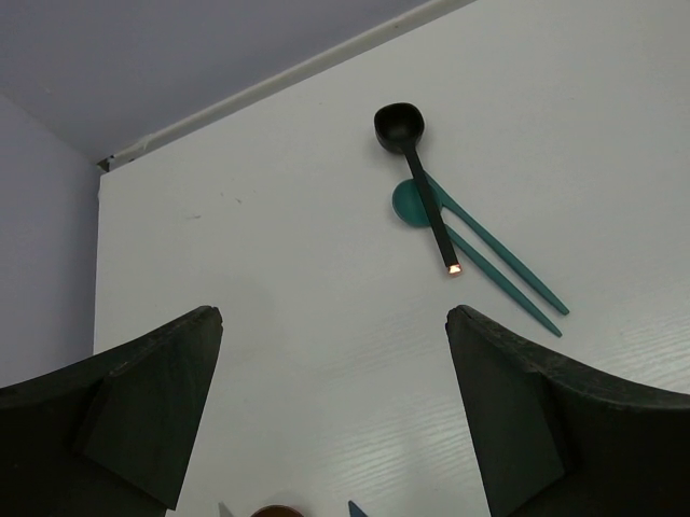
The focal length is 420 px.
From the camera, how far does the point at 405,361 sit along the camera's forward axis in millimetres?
321

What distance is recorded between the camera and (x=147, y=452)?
0.320ft

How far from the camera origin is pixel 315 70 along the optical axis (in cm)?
51.1

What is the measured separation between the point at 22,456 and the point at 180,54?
51.9 centimetres

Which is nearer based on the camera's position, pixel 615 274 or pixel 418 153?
pixel 615 274

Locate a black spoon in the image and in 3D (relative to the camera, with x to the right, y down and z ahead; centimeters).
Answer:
[415, 178], at (5.9, -7.6, 36.9)

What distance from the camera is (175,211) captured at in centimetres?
46.5

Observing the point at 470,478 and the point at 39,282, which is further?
the point at 39,282

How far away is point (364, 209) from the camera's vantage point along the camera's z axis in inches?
15.40

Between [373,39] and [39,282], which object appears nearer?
[39,282]

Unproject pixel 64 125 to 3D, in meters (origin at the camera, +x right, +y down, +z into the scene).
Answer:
(-0.351, -0.172, 0.515)

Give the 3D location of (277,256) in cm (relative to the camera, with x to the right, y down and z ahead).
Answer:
(-6.6, -0.7, 39.8)

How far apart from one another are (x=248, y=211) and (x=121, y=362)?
35.3cm

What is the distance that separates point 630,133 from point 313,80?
1.073 ft

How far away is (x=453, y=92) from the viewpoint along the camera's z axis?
0.42 meters

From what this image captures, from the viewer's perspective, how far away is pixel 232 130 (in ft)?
1.62

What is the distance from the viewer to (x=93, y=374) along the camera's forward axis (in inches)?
3.35

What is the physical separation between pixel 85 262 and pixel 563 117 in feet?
1.73

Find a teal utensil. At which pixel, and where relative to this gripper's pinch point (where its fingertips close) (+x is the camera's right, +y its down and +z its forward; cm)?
[496,276], offset (12.0, -0.7, 17.5)
